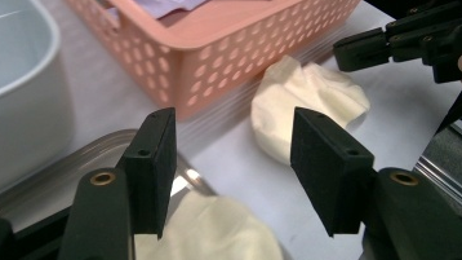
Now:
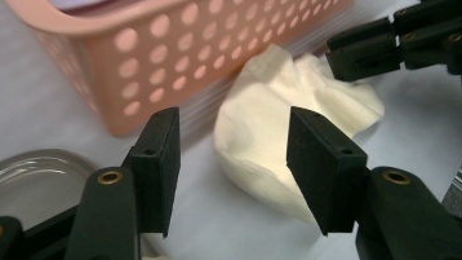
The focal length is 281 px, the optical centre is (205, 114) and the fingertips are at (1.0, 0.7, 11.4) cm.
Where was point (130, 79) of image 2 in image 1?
[198, 79]
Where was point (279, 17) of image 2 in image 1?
[291, 35]
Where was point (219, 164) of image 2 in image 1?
[254, 139]
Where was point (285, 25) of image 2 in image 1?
[295, 40]
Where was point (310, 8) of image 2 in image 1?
[313, 27]
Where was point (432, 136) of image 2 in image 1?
[407, 124]
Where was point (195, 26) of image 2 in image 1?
[241, 43]
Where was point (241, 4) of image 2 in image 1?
[270, 28]
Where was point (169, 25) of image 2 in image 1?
[228, 43]
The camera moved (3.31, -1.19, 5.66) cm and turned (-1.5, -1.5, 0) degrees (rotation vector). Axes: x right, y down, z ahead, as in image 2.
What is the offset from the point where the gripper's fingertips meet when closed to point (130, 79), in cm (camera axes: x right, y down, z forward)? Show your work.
Match in image 1: (198, 79)
Lens distortion: small
Without the rotation = (198, 79) rotated by (1.5, 1.5, 0) degrees = (205, 72)
Shift in x = 205 − 130 = 75 px
Pixels from centre = 205 − 205 = 0 px
Depth = (focal length × move right − pixels from centre × move ahead) / shift = (281 × 3.31 − 0 × 5.66) / 75 = (930.11 − 0) / 75 = 930.11 / 75 = 12.4 cm
Right of the camera = (x − centre x) × depth / focal length = (130 − 205) × 12.4 / 281 = -3.3 cm
Down from the camera = (y − centre y) × depth / focal length = (79 − 114) × 12.4 / 281 = -1.5 cm
Offset = (right, down, depth) − fingertips = (-3.3, -1.5, 12.4) − (1.0, 0.7, 11.4) = (-4.3, -2.2, 1.0) cm
If I closed now, would that point be between the fingertips? no
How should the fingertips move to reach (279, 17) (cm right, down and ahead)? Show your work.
Match in image 1: (291, 35)
Lens distortion: small
Without the rotation = (291, 35) rotated by (1.5, 1.5, 0) degrees = (300, 26)
Shift in x = 300 − 279 = 21 px
Pixels from centre = 300 − 205 = 95 px
Depth = (focal length × move right − pixels from centre × move ahead) / shift = (281 × 3.31 − 95 × 5.66) / 21 = (930.11 − 537.7) / 21 = 392.41 / 21 = 18.7 cm
Right of the camera = (x − centre x) × depth / focal length = (279 − 205) × 18.7 / 281 = 4.9 cm
Down from the camera = (y − centre y) × depth / focal length = (17 − 114) × 18.7 / 281 = -6.5 cm
Offset = (right, down, depth) − fingertips = (4.9, -6.5, 18.7) − (1.0, 0.7, 11.4) = (3.9, -7.2, 7.3) cm
If I closed now, would that point be between the fingertips? no
